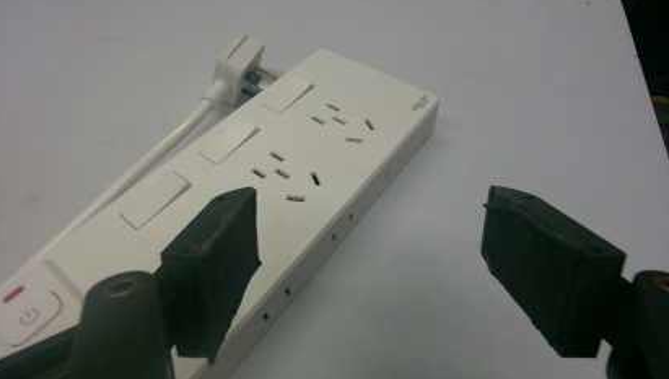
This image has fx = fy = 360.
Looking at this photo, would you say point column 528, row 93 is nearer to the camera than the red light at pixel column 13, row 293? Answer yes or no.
no
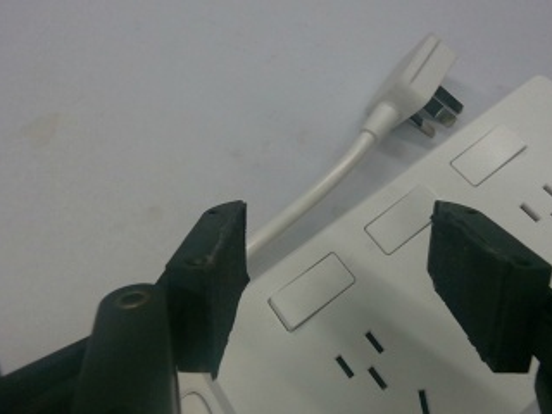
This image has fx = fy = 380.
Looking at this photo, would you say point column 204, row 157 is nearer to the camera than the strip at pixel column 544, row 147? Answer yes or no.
no
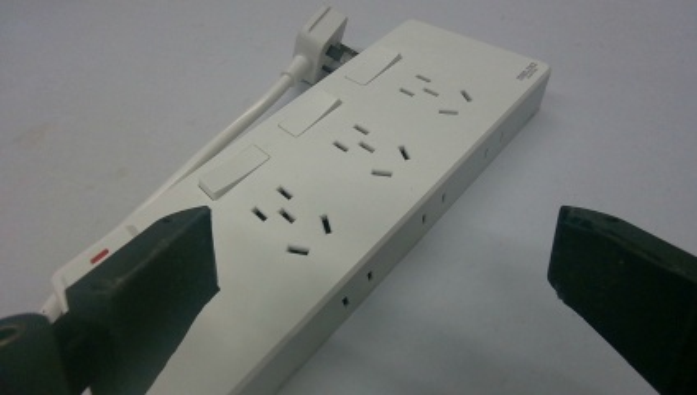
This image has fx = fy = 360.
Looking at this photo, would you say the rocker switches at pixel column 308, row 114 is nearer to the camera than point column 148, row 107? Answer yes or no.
yes
